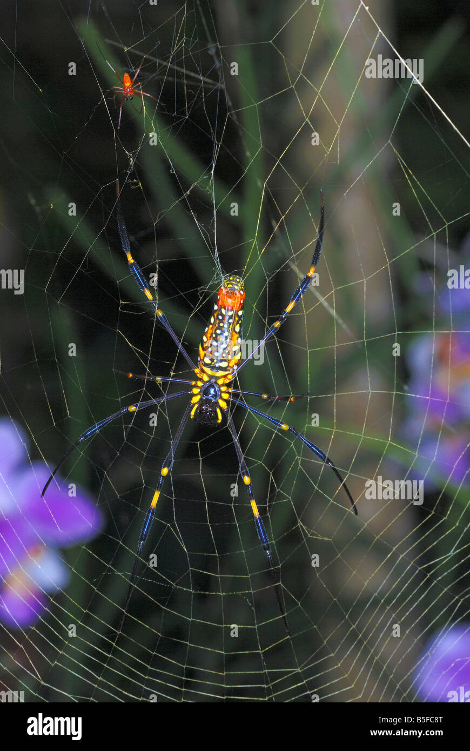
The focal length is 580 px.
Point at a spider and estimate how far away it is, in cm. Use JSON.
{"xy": [214, 389], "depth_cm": 16.7}
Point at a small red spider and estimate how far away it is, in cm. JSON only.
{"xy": [128, 88], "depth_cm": 15.4}
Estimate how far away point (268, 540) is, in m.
0.180
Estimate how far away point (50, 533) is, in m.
0.176
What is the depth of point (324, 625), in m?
0.185
